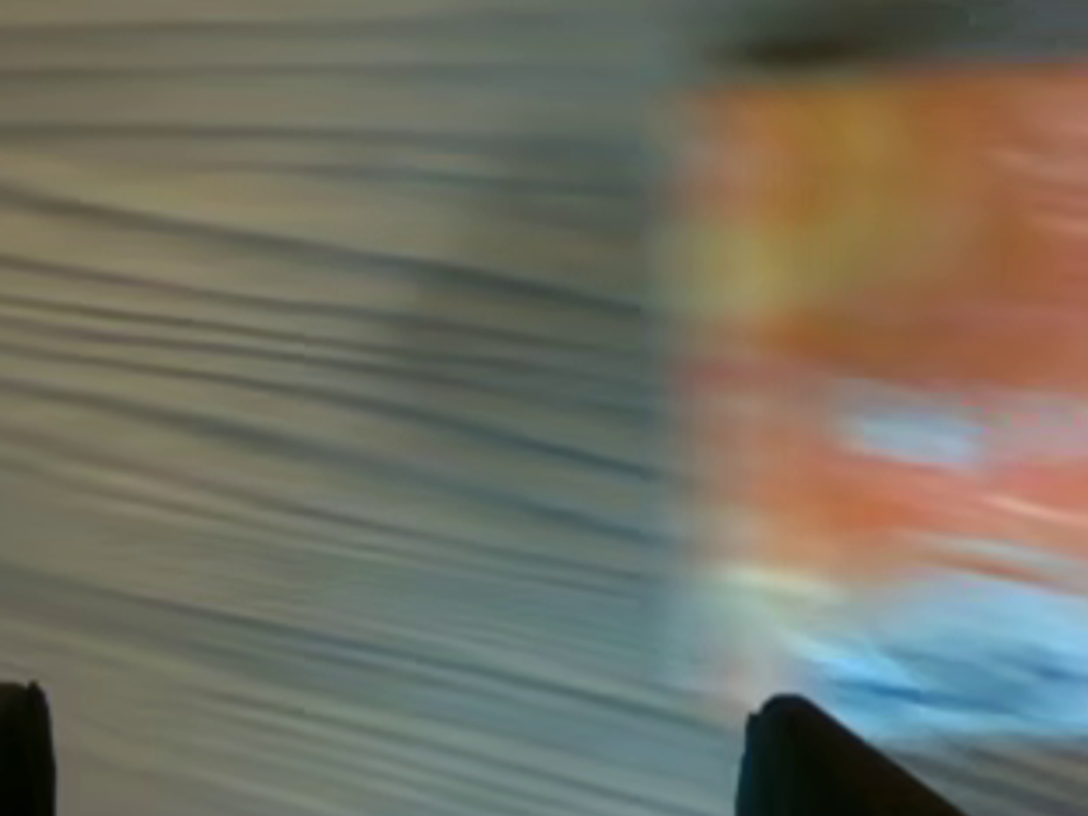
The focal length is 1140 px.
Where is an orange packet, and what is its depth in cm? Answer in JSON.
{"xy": [981, 236], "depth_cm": 11.0}
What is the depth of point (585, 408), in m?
0.153
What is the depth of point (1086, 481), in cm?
11.2
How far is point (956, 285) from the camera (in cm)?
11.2
